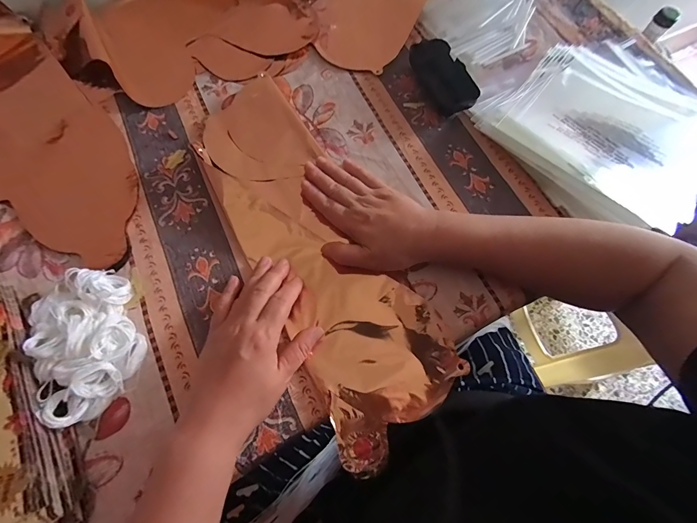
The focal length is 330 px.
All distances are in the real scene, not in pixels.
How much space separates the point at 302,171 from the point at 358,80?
155 millimetres

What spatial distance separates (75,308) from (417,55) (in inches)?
18.65

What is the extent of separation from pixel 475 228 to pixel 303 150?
21.0 centimetres

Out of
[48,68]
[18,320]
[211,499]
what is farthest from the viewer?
[48,68]

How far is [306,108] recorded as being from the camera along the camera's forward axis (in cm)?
40.9

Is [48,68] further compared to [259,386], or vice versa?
[48,68]

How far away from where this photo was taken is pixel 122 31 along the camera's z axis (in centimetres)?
42.0

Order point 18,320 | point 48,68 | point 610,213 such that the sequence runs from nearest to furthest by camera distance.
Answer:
1. point 18,320
2. point 610,213
3. point 48,68

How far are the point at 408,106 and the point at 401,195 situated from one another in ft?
0.471

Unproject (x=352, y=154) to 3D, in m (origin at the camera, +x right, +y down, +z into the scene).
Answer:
(0.005, -0.125, 0.386)

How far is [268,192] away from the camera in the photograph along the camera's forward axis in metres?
0.365

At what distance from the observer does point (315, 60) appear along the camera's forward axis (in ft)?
1.413

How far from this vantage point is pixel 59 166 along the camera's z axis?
0.363 metres

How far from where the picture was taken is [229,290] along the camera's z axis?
0.315m

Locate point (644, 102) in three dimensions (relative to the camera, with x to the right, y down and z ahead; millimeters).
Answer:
(375, -202, 417)

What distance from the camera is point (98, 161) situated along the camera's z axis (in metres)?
0.371

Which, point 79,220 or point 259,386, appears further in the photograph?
point 79,220

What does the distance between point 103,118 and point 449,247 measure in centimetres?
42.1

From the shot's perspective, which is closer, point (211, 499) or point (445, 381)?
point (211, 499)

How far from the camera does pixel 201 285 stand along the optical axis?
1.068 ft

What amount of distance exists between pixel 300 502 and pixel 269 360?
10.10 inches

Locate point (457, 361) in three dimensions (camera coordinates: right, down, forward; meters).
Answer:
(0.100, 0.091, 0.301)

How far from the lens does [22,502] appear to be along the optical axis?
0.743 feet
